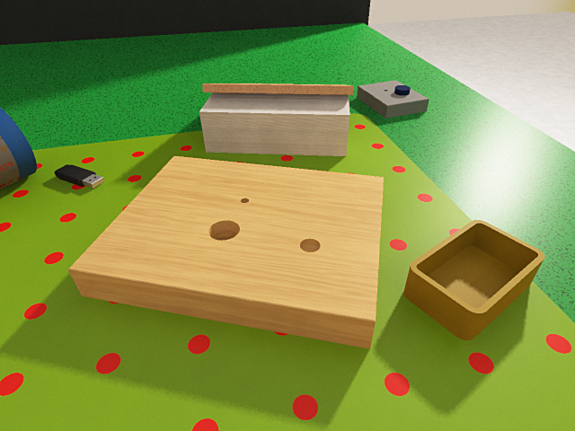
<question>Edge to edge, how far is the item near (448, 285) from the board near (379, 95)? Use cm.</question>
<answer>21.1 cm</answer>
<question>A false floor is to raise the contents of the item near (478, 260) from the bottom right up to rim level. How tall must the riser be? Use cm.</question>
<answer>1.9 cm</answer>
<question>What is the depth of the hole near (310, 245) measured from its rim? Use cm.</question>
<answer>0.5 cm</answer>
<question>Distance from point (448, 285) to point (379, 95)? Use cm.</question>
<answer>27.9 cm</answer>
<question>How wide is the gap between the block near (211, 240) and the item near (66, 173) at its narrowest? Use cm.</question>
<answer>6.0 cm</answer>
